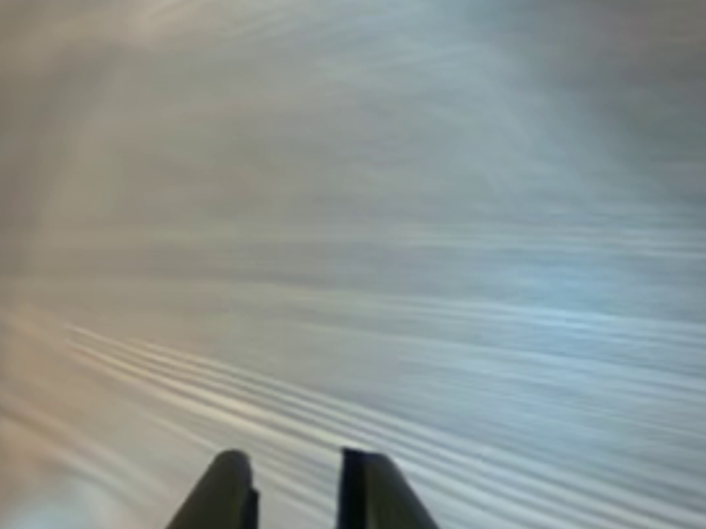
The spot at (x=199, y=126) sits 10 inches from the camera.
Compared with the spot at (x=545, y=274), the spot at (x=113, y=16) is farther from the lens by 3 inches.
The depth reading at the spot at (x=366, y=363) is 10 inches.
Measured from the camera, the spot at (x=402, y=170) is 8 inches away.
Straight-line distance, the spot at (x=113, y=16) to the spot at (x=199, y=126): 2 inches.
